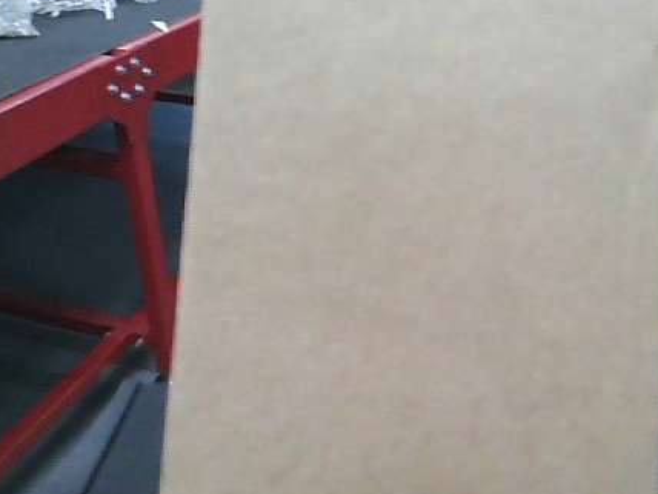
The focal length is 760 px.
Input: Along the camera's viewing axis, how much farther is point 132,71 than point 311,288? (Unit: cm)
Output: 96.5
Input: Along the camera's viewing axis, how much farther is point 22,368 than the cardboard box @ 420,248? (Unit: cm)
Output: 149.5
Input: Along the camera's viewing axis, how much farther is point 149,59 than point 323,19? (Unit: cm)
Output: 97.2
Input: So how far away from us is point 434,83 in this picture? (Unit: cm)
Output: 7.6
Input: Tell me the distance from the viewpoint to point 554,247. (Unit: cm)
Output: 7.6
